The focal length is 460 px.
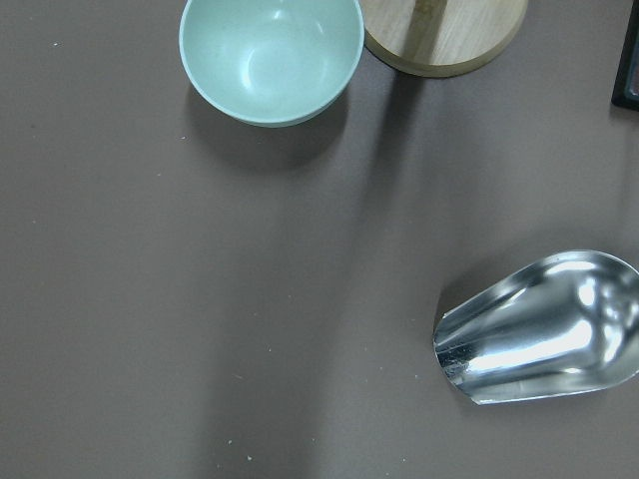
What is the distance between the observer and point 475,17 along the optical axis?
1.246 ft

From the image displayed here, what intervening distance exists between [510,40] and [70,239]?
0.40 metres

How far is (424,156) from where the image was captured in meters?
0.38

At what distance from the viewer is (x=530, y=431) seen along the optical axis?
34.7 cm

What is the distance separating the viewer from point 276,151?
382 mm

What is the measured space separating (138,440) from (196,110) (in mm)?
271

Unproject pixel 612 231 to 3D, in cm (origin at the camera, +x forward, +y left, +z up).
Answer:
(36.3, -23.0, 0.5)

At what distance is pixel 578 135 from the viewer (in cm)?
37.1

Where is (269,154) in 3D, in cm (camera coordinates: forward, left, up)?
(38.2, 4.3, 7.0)

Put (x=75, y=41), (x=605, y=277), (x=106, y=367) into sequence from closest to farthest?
(x=605, y=277)
(x=106, y=367)
(x=75, y=41)

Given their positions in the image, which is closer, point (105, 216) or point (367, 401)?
point (367, 401)

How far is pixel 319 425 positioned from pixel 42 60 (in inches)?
15.27

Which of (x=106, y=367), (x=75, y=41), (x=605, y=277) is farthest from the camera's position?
(x=75, y=41)

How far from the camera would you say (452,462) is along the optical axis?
347 millimetres

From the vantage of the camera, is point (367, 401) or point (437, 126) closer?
point (367, 401)

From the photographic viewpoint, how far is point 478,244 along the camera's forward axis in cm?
36.6

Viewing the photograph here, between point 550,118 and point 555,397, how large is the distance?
0.722 feet

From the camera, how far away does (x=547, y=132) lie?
373 millimetres

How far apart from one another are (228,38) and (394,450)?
1.150 ft

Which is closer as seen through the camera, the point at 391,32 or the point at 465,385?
the point at 465,385

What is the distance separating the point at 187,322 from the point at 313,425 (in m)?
0.13

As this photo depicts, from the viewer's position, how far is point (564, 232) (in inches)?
14.32

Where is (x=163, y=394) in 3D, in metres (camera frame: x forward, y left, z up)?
(0.364, 0.124, -0.124)
